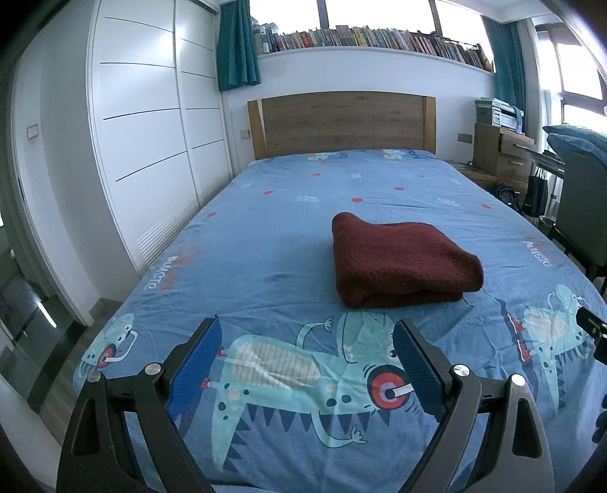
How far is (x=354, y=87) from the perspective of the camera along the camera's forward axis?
1486 millimetres

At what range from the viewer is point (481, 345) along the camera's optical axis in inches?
10.68

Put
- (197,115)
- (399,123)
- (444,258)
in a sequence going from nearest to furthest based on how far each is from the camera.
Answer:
(444,258)
(197,115)
(399,123)

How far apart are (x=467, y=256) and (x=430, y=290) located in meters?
0.096

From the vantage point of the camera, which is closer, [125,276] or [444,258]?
[444,258]

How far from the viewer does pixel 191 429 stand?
0.232 m

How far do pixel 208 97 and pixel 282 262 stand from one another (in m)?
1.703

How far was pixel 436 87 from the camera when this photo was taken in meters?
1.344

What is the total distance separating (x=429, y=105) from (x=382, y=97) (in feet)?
1.317

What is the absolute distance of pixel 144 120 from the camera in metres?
0.798

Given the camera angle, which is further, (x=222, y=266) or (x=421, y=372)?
(x=222, y=266)

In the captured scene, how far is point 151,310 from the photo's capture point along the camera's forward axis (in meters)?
0.431

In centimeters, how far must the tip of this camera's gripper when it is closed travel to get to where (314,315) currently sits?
26.0

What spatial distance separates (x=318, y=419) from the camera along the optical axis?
0.788 ft

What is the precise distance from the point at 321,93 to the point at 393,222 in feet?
4.806

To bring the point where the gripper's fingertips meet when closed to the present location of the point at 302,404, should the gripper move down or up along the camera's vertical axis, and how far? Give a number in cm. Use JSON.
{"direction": "down", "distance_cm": 16.4}

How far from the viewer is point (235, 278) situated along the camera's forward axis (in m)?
0.490

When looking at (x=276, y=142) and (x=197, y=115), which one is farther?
(x=276, y=142)

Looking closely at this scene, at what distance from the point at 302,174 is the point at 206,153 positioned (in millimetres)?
863

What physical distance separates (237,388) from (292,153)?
183.0cm

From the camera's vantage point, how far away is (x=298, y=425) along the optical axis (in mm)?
237

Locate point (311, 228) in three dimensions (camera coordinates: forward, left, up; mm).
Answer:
(641, -17, 71)

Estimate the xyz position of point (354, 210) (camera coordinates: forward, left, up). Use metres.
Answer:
(0.716, -0.155, 0.137)

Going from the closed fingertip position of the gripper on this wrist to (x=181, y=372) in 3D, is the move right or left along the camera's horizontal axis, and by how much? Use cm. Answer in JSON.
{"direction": "left", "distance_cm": 4.7}

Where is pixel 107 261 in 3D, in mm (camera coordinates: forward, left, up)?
(843, 979, -38)

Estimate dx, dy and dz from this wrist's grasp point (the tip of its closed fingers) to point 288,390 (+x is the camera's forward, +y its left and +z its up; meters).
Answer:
(0.152, 0.023, -0.154)

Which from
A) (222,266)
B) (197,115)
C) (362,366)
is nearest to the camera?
(362,366)
